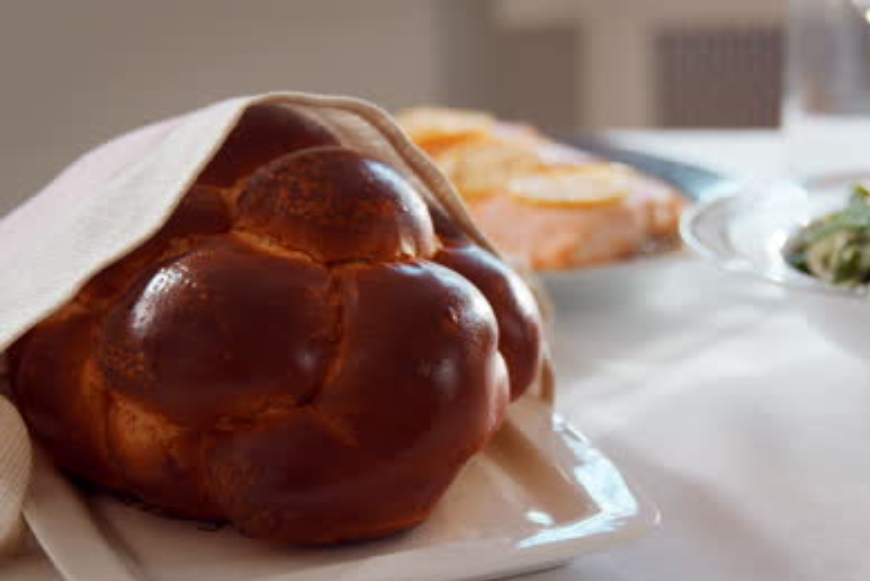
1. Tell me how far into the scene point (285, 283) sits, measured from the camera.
About 23.2 inches from the camera.
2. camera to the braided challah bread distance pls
Roughly 23.0 inches.
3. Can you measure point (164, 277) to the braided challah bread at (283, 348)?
That's roughly 1.8 inches.
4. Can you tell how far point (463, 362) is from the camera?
Approximately 23.4 inches.
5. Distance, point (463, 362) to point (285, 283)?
My estimate is 2.4 inches.
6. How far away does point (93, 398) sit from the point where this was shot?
Depth: 23.8 inches.
